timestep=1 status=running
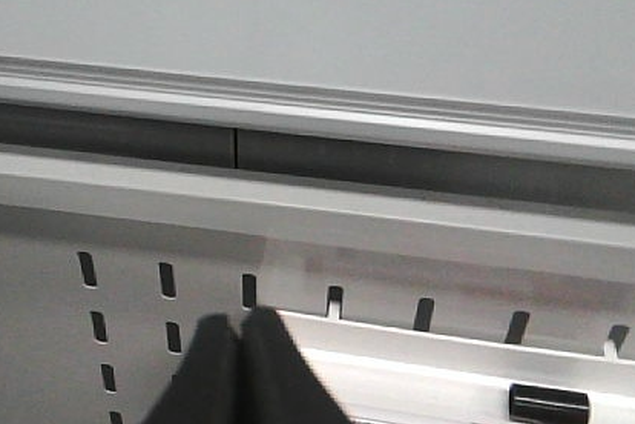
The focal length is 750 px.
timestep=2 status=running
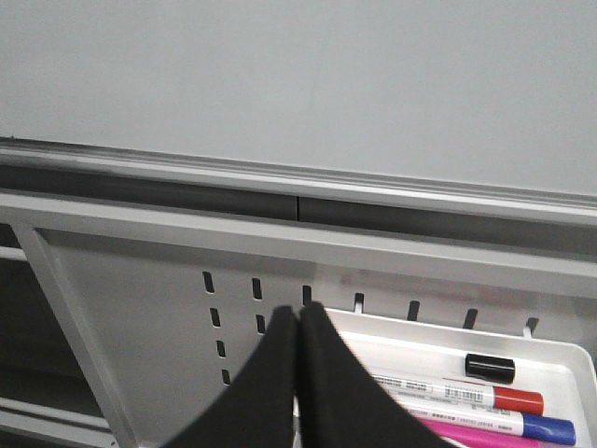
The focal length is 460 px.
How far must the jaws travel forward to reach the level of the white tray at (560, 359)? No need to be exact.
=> 166 mm
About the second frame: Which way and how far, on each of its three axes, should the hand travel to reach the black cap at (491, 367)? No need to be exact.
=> Right 135 mm, down 144 mm, forward 165 mm
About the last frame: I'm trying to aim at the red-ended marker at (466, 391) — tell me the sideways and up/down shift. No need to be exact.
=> Right 113 mm, down 150 mm
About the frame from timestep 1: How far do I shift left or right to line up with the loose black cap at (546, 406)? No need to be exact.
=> Right 131 mm
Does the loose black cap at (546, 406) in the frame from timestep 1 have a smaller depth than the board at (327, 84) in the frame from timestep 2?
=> No
